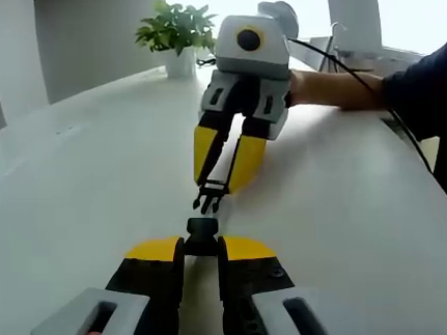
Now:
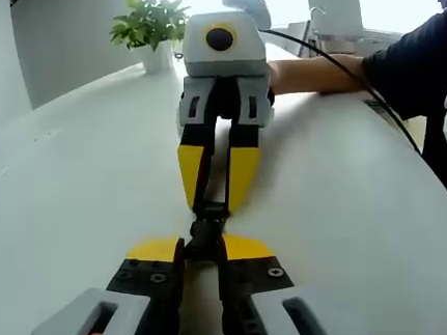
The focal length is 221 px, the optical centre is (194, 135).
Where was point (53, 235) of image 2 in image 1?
[70, 224]
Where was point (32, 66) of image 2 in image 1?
[53, 62]
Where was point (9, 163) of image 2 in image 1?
[27, 152]
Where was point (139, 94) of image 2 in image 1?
[161, 97]
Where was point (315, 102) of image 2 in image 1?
[335, 116]
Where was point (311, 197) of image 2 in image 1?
[325, 204]
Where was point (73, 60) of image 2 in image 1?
[94, 59]
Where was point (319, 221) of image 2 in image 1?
[332, 227]
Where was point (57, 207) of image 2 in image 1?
[76, 198]
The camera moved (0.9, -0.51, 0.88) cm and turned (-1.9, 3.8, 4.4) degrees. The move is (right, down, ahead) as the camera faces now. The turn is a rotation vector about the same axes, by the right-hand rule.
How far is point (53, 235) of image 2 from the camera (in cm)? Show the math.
Same point in image 1: (70, 224)
Lens distortion: too large to triangulate
Estimated depth ≈ 15.5 cm
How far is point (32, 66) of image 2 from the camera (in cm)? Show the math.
Same point in image 1: (53, 62)
Lens distortion: too large to triangulate
Estimated depth ≈ 248.4 cm
